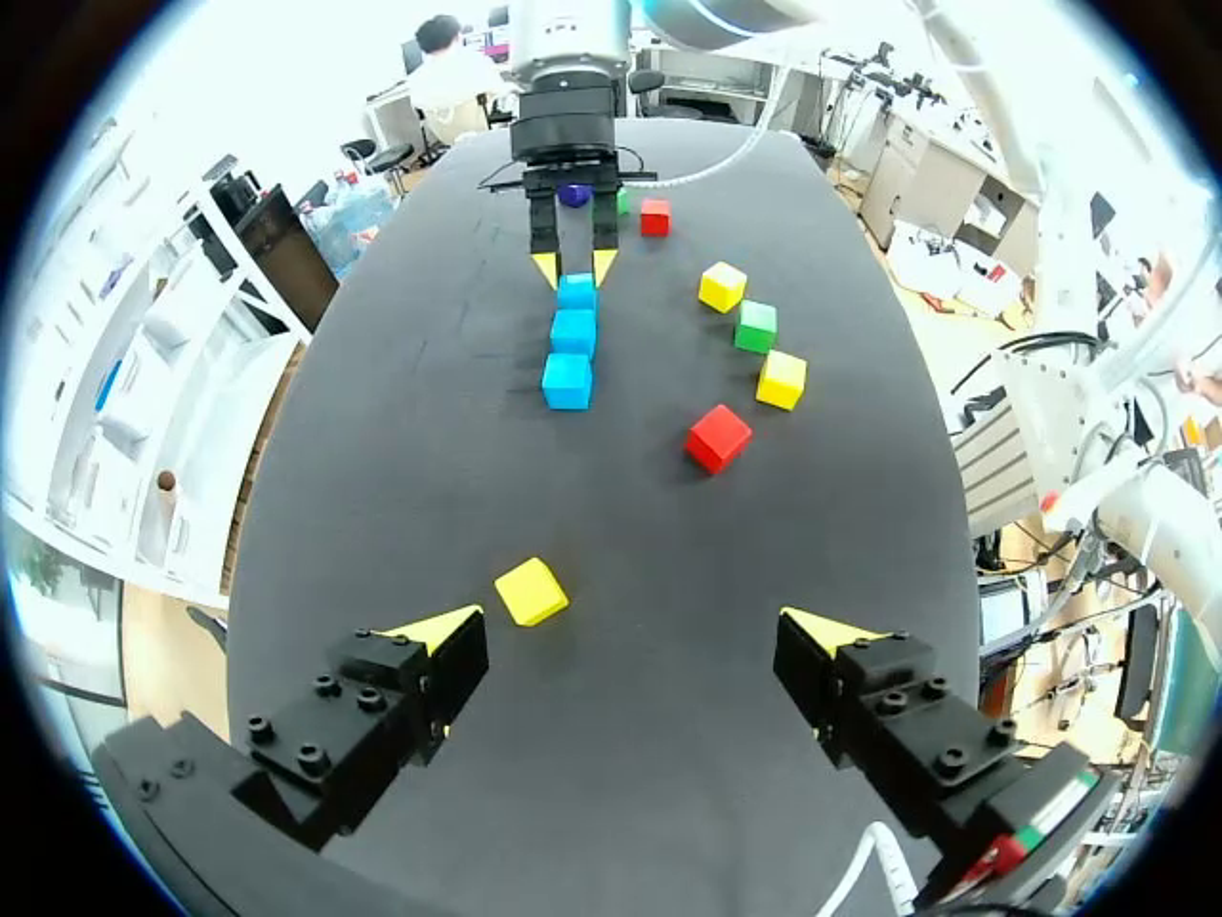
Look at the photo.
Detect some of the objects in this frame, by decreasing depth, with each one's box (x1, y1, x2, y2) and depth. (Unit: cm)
1. red cube: [640, 199, 670, 237]; 36.1 cm
2. yellow cube: [699, 262, 747, 313]; 31.5 cm
3. blue cube: [558, 273, 598, 311]; 31.3 cm
4. blue cube: [550, 309, 596, 359]; 29.7 cm
5. green cube: [733, 300, 777, 353]; 29.6 cm
6. blue cube: [542, 353, 594, 411]; 27.8 cm
7. yellow cube: [756, 350, 806, 411]; 27.5 cm
8. red cube: [685, 405, 752, 474]; 25.8 cm
9. yellow cube: [495, 558, 569, 627]; 22.1 cm

